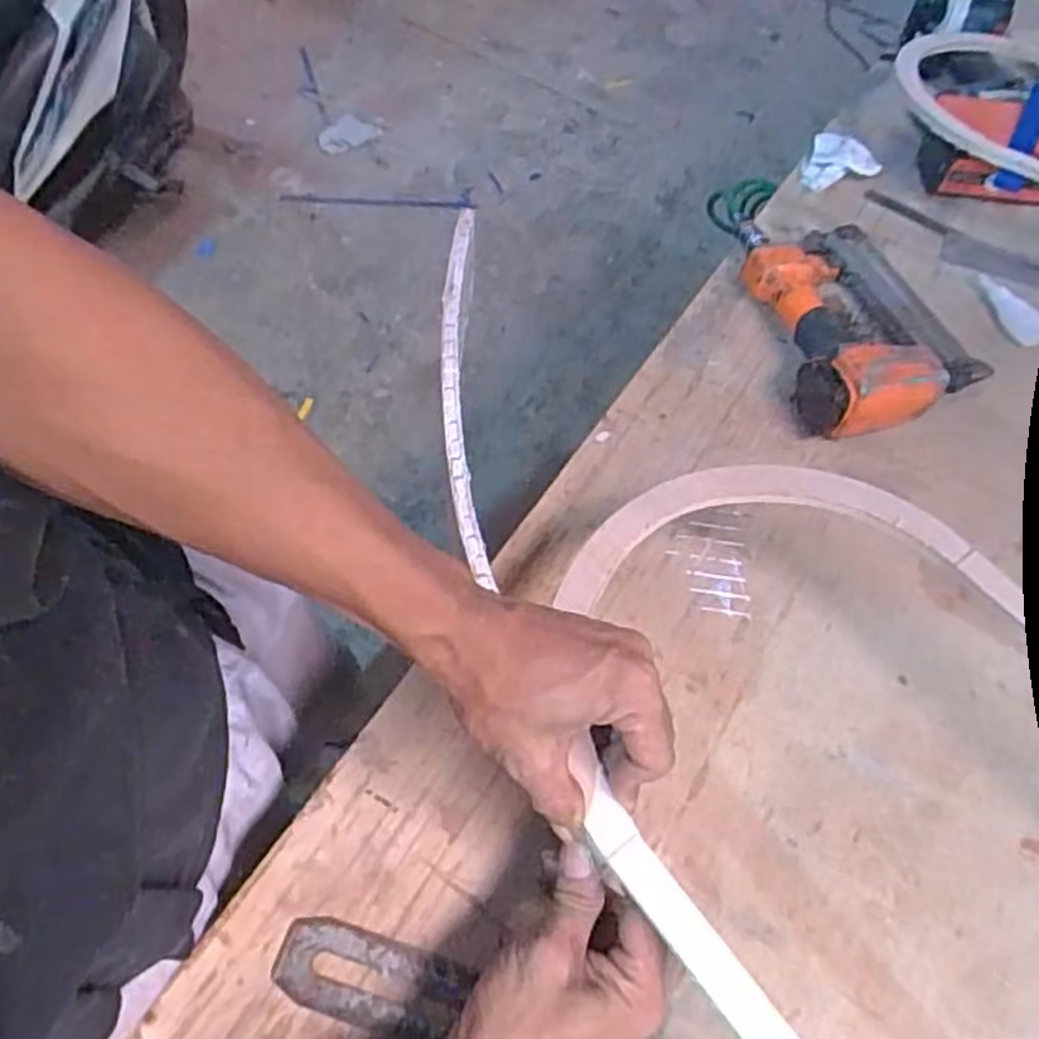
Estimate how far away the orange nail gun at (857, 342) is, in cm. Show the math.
Endpoints: (813, 233), (891, 427)
Actual size ≈ 18.1 cm
Size in pixels = √((891 - 813)² + (427 - 233)²) = 209 px
Focal length ≈ 830 px
Depth = focal length × actual size / size in pixels = 830 × 18.1 / 209 = 71.9 cm
